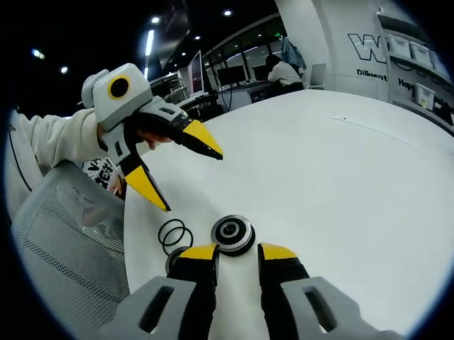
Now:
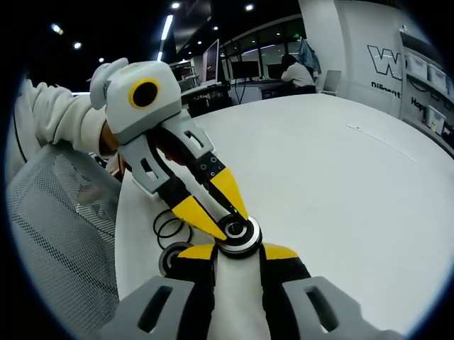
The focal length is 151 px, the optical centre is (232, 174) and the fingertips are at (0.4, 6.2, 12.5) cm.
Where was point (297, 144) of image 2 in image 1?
[286, 143]
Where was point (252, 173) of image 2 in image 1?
[245, 176]
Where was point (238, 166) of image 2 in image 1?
[232, 170]
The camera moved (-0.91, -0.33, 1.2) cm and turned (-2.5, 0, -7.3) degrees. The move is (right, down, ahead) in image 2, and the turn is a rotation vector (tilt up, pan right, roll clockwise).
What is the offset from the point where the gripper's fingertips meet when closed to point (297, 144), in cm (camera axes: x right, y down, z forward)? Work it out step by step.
Same point in image 1: (286, 143)
Lens distortion: small
Corrected for the turn = (286, 143) rotated by (2.5, 0, 7.3) degrees = (290, 143)
Disparity in x = 290 - 297 = -7 px, too small to triangulate
Estimated depth: about 26.9 cm
Right of the camera: about 12.6 cm
Down from the camera: about -5.8 cm
Offset = (right, down, depth) - fingertips = (12.6, -5.8, 26.9) - (0.4, 6.2, 12.5) = (12.2, -12.0, 14.4) cm
Would the fingertips close on that exact spot? no
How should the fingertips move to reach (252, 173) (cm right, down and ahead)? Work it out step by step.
Same point in image 1: (245, 176)
Lens distortion: small
Corrected for the turn = (245, 176) rotated by (2.5, 0, 7.3) degrees = (245, 171)
Disparity in x = 245 - 252 = -7 px, too small to triangulate
Estimated depth: about 21.8 cm
Right of the camera = (x - centre x) * depth / focal length = (252 - 232) * 21.8 / 151 = 2.9 cm
Down from the camera = (y - centre y) * depth / focal length = (173 - 174) * 21.8 / 151 = -0.1 cm
Offset = (right, down, depth) - fingertips = (2.9, -0.1, 21.8) - (0.4, 6.2, 12.5) = (2.5, -6.3, 9.3) cm
Would the fingertips close on that exact spot? no
